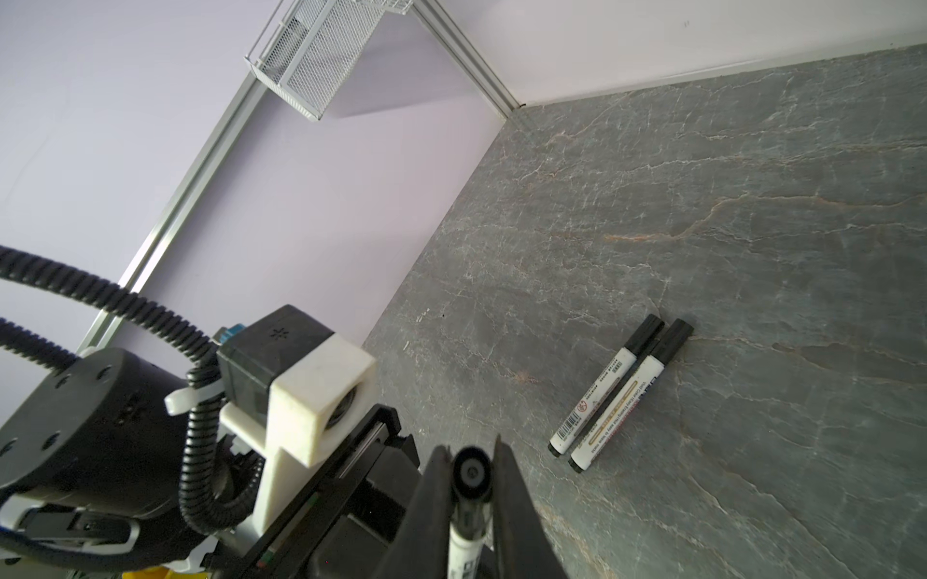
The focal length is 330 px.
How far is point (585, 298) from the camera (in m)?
0.335
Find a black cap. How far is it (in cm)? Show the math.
Location: (652, 324)
Opposite edges: (631, 352), (658, 317)
Apparent span = sqrt((658 - 631)**2 + (352 - 317)**2) = 44 px
Physical span ~ 3.4 cm
Distance from the camera = focal length * physical span / apparent span = 330 * 3.4 / 44 = 25.5 cm
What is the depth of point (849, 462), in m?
0.168
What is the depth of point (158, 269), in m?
0.555
